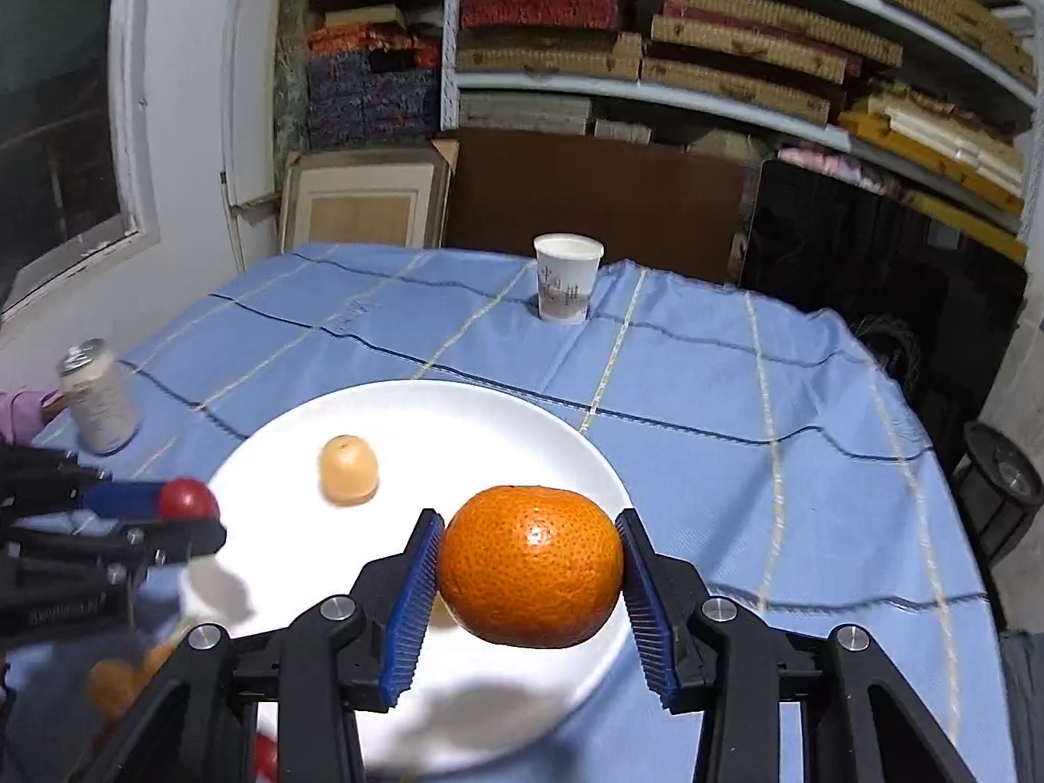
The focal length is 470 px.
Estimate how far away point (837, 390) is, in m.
0.40
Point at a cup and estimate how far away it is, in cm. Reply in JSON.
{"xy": [567, 261], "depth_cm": 45.5}
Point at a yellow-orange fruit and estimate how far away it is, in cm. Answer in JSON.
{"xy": [529, 565], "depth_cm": 9.2}
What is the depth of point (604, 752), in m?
0.17
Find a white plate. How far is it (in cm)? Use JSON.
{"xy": [445, 442], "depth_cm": 32.0}
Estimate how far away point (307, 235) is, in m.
1.39
